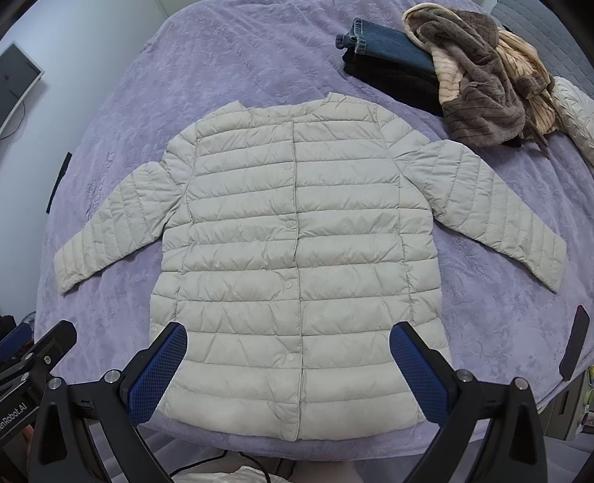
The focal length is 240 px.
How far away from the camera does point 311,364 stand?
0.247 metres

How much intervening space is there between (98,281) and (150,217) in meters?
0.182

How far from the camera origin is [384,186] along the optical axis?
1.060 ft

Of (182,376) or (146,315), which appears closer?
(182,376)

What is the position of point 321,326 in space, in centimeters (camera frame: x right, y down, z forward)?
(2.9, 9.6, 26.1)

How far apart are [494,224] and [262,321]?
0.374 m

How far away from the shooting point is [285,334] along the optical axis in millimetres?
266

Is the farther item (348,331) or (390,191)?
(390,191)

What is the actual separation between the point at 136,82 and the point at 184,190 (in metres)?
0.637

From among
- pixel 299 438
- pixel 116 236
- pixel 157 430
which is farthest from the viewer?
pixel 116 236

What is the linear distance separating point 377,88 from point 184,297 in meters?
0.517

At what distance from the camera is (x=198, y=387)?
24.0 cm

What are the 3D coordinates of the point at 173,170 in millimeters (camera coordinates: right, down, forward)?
(-204, -121, 353)

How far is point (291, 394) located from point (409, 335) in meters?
0.193

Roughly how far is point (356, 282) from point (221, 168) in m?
0.255

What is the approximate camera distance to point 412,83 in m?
0.379

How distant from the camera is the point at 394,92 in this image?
15.91 inches

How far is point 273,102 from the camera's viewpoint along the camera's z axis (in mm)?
407

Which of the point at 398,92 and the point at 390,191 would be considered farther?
the point at 398,92

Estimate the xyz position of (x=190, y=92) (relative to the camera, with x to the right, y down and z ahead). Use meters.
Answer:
(-0.259, -0.379, 0.476)

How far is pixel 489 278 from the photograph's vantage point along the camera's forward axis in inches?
10.65

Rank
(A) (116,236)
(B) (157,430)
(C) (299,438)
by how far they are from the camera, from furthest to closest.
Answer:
1. (A) (116,236)
2. (B) (157,430)
3. (C) (299,438)

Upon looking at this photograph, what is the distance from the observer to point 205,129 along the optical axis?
373mm
